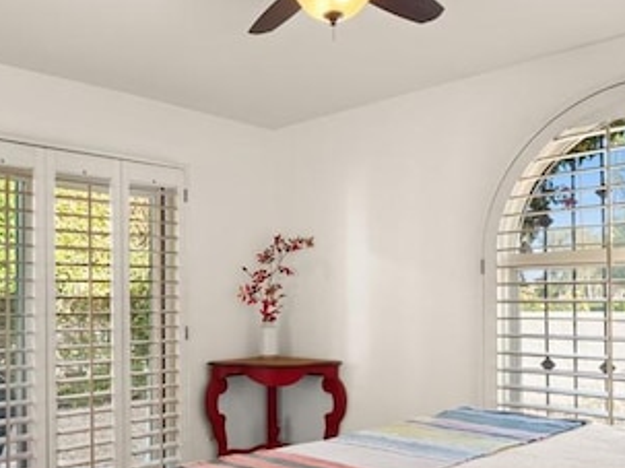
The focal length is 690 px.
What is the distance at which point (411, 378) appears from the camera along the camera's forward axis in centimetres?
406

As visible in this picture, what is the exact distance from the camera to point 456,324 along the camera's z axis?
12.8 ft

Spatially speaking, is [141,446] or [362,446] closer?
[362,446]

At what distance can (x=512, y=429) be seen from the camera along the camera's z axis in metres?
2.54

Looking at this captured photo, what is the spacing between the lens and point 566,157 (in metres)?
3.60

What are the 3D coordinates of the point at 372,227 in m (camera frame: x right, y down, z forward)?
(0.36, -0.03, 4.34)

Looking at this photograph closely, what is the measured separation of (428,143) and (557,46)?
86cm

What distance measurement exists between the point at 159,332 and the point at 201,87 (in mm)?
1441

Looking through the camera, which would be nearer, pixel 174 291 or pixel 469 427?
pixel 469 427

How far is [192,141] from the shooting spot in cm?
441

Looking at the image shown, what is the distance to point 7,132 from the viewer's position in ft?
11.3

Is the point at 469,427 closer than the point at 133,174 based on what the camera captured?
Yes

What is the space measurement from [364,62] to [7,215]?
6.48ft

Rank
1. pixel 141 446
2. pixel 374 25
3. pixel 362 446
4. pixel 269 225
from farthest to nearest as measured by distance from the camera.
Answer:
pixel 269 225 > pixel 141 446 > pixel 374 25 > pixel 362 446

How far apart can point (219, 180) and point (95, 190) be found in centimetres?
100

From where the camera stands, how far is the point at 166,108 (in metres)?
4.26

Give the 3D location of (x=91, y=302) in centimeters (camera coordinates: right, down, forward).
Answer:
(-120, 37, 360)

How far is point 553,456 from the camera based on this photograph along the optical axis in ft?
7.09

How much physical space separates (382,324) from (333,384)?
493 mm

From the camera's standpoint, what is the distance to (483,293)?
380cm

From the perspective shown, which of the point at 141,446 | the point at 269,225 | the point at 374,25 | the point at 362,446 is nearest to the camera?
the point at 362,446

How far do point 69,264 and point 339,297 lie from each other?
69.4 inches

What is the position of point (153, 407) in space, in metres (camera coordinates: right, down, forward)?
(-0.94, 1.02, 3.89)
